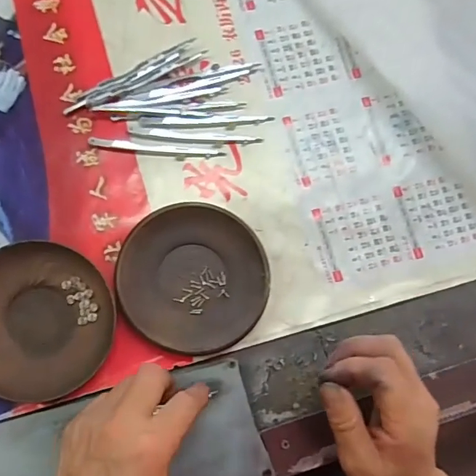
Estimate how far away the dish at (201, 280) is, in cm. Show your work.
Edges: (114, 280), (270, 280)
Real size ≈ 12.1 cm
Apparent size = 270 - 114 = 156 px
Focal length ≈ 450 px
Distance = focal length * real size / apparent size = 450 * 12.1 / 156 = 34.9 cm
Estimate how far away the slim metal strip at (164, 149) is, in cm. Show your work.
Edges: (88, 144), (223, 154)
Real size ≈ 11.0 cm
Apparent size = sqrt((223 - 88)^2 + (154 - 144)^2) = 135 px
Distance = focal length * real size / apparent size = 450 * 11.0 / 135 = 36.7 cm
